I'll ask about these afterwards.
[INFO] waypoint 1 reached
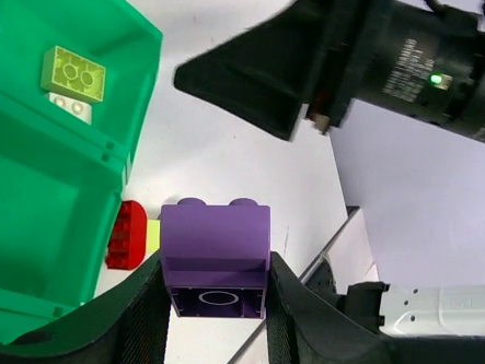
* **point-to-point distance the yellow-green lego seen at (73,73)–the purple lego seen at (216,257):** 292 millimetres.
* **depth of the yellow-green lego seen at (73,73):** 355 millimetres.
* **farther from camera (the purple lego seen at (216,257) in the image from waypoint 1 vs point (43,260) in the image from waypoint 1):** Point (43,260) in the image from waypoint 1.
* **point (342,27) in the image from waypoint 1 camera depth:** 205 millimetres.
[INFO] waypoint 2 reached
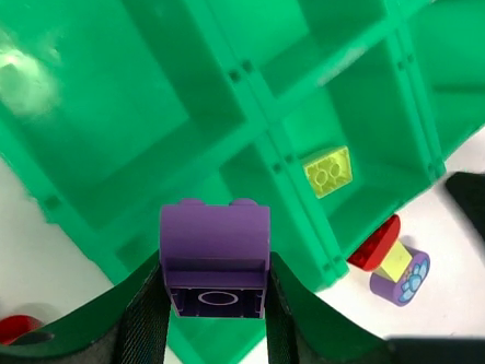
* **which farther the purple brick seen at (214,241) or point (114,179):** Point (114,179).
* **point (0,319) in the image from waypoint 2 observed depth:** 264 millimetres.
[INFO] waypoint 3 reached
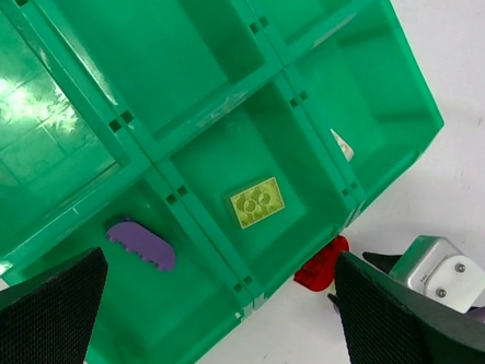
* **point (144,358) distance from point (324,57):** 333 millimetres.
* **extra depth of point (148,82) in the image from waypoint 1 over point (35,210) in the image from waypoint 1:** 53 millimetres.
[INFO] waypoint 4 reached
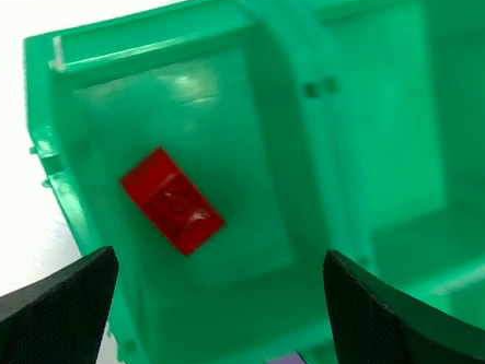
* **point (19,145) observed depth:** 238 millimetres.
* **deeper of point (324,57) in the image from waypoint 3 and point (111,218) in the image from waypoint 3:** Point (324,57) in the image from waypoint 3.
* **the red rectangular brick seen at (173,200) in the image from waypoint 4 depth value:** 240 millimetres.
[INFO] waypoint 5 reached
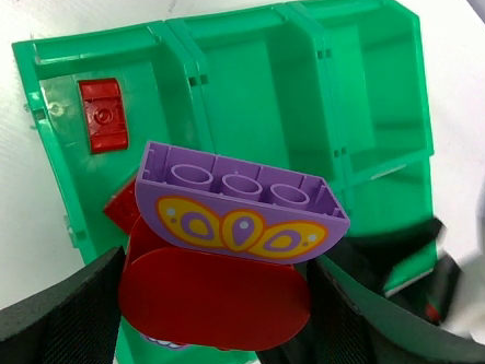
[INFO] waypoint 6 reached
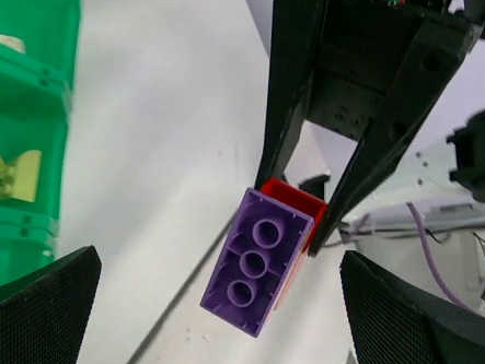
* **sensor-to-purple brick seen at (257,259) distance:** 194 millimetres.
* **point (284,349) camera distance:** 755 millimetres.
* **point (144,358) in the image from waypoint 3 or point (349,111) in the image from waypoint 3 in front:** Point (144,358) in the image from waypoint 3.
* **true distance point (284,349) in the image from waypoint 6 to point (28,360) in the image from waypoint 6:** 717 millimetres.
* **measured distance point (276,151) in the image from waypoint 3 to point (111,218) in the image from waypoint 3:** 160 millimetres.
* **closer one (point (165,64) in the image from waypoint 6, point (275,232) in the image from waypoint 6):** Point (275,232) in the image from waypoint 6.
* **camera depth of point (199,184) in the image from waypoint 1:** 506 millimetres.
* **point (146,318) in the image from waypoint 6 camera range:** 498 millimetres.
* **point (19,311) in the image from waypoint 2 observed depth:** 269 millimetres.
